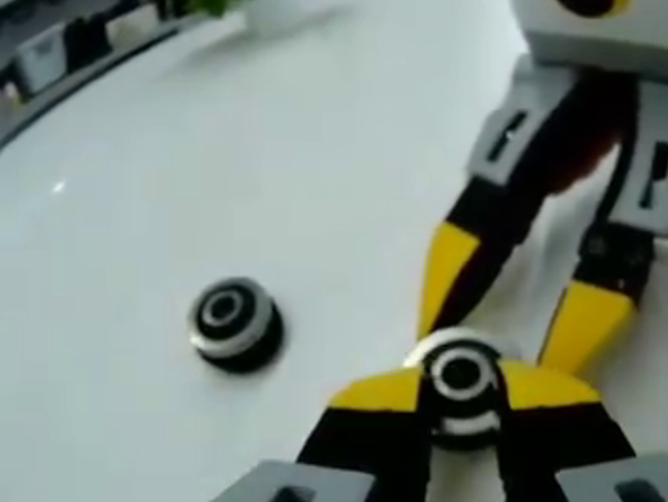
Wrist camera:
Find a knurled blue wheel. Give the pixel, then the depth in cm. Knurled blue wheel not visible.
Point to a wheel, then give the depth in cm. (460, 385), 12.1 cm
